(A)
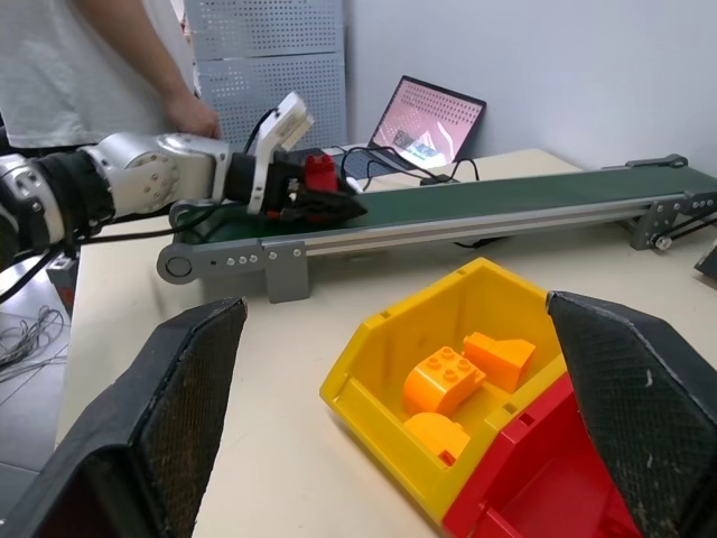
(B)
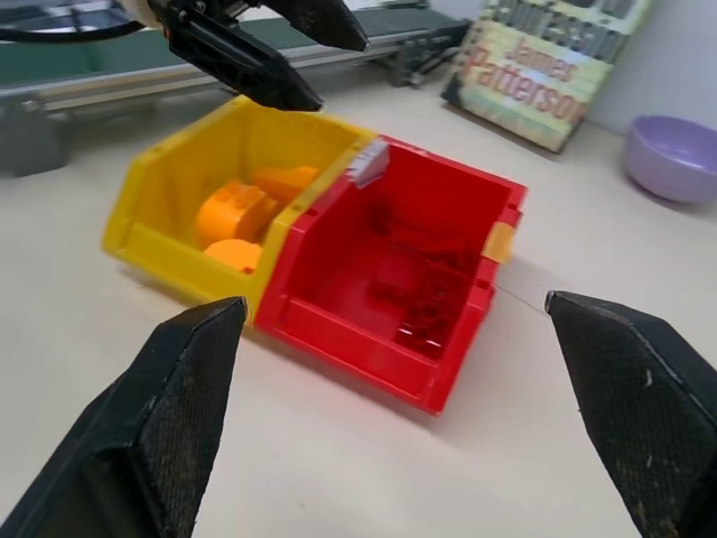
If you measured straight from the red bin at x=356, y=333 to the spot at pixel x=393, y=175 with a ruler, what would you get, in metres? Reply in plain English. Close to 0.152 m.
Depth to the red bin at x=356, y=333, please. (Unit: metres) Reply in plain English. Around 0.237 m.
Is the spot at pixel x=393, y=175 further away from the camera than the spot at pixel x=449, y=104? no
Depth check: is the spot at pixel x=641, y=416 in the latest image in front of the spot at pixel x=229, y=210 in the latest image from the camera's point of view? yes
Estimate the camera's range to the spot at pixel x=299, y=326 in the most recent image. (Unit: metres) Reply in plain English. Looks like 0.247 m.
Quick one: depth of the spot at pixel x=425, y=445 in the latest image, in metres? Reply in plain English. About 0.251 m from the camera.
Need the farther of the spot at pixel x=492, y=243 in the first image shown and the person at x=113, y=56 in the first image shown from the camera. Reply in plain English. the person at x=113, y=56 in the first image shown
